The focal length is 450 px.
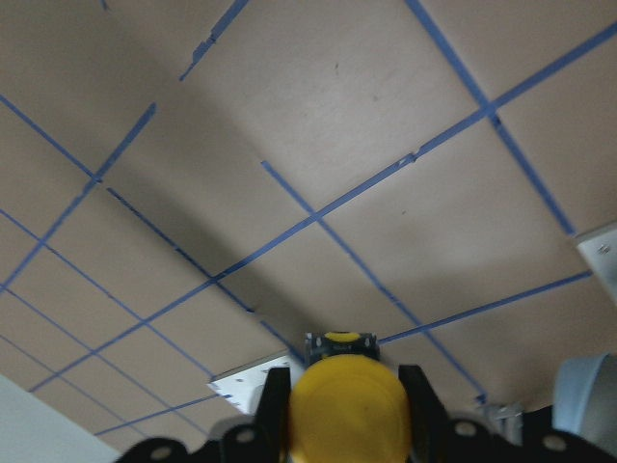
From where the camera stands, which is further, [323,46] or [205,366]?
[205,366]

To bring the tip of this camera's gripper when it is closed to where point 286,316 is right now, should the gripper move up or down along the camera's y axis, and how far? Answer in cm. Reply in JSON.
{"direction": "down", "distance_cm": 8.0}

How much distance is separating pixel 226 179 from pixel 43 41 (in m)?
0.27

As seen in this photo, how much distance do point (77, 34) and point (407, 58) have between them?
38.2 centimetres

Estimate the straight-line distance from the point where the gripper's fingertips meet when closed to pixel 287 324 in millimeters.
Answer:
583

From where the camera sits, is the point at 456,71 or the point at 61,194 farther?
the point at 61,194

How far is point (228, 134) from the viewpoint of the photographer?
54.8 cm

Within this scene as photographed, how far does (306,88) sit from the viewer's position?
1.597 ft

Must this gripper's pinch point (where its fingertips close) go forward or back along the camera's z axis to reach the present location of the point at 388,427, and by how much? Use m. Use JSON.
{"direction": "back", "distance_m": 0.022}

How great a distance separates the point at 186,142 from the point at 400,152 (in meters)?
0.27

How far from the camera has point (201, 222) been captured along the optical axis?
2.138ft

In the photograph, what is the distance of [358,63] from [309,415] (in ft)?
1.28

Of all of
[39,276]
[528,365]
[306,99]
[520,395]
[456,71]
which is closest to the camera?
[456,71]

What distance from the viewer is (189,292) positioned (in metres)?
0.75

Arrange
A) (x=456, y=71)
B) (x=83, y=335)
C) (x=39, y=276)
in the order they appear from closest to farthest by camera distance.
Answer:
(x=456, y=71)
(x=39, y=276)
(x=83, y=335)

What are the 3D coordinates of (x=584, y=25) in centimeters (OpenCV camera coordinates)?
(23.6, -17.8, 38.4)

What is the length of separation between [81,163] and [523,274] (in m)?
0.62

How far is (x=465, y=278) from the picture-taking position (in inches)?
22.93

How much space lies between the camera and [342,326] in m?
0.70

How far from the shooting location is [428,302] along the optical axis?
626 millimetres

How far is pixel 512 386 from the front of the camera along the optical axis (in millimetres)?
678

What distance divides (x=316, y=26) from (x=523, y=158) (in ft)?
0.83

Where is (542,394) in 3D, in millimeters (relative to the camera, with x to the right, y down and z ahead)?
(347, 243, 670)

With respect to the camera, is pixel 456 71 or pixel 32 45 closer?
pixel 456 71

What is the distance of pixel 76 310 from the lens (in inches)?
33.76

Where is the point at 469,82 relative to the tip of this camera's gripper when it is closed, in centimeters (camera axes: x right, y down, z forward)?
(14.3, -20.2, 27.4)

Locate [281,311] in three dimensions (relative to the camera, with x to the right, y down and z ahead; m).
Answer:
(-0.046, 0.127, 0.719)
